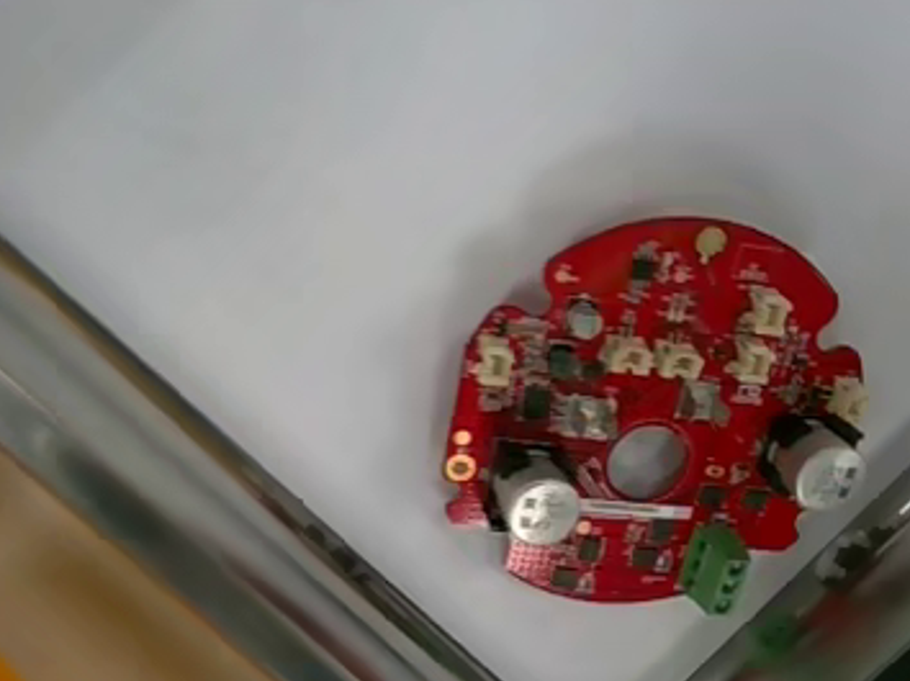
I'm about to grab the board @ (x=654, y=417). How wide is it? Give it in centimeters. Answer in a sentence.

Measured across, the board @ (x=654, y=417) comes to 8.9 cm.

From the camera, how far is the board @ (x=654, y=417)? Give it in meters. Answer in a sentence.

In this image, the depth of the board @ (x=654, y=417) is roughly 0.218 m.

